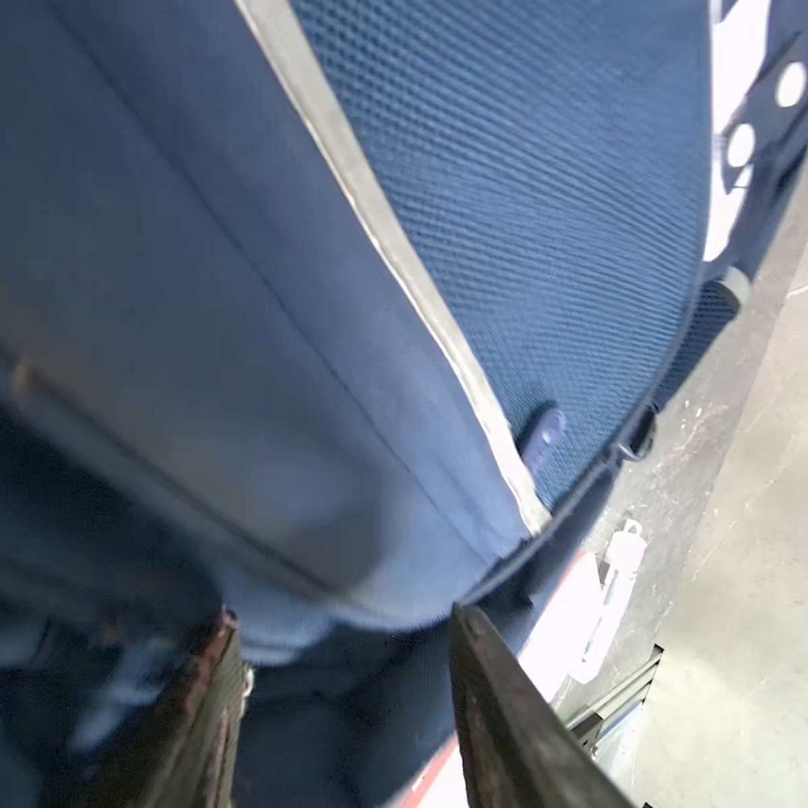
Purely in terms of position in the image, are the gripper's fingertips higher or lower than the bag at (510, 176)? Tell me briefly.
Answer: The gripper's fingertips are lower in the image.
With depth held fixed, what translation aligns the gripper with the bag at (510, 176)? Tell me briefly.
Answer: Approximately 3.2 cm right and 8.2 cm up.
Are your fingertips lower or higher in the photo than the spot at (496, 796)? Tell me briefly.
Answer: In the photo, the fingertips appear higher than the spot at (496, 796).
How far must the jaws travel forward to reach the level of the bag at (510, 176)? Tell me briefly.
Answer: Something like 3.5 cm.
